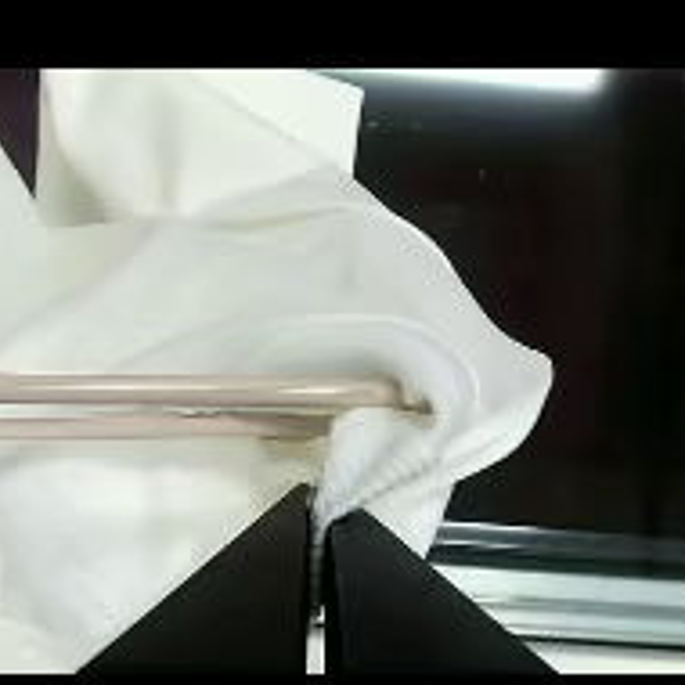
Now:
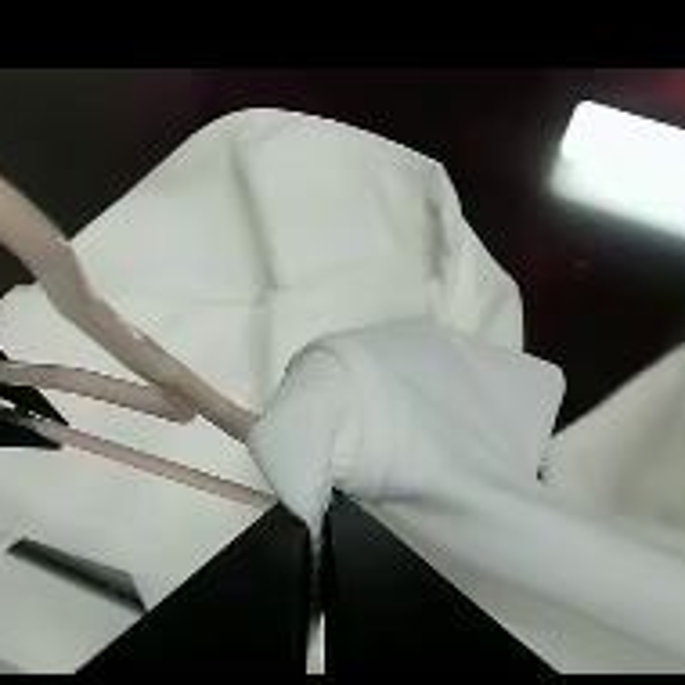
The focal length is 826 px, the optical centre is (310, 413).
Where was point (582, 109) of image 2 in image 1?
out of view
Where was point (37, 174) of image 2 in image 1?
out of view
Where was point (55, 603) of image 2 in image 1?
out of view
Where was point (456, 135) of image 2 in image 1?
out of view
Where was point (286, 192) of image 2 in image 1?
out of view
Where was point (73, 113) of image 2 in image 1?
out of view
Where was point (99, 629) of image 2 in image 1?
out of view
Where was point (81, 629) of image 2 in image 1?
out of view
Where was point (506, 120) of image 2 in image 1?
out of view
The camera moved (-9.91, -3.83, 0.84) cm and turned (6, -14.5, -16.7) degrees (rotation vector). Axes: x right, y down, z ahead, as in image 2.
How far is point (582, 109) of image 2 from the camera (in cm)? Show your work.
In image 1: out of view, so can't triangulate
Estimated depth ≈ 48.0 cm
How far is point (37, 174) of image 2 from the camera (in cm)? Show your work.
In image 1: out of view, so can't triangulate
Estimated depth ≈ 54.4 cm
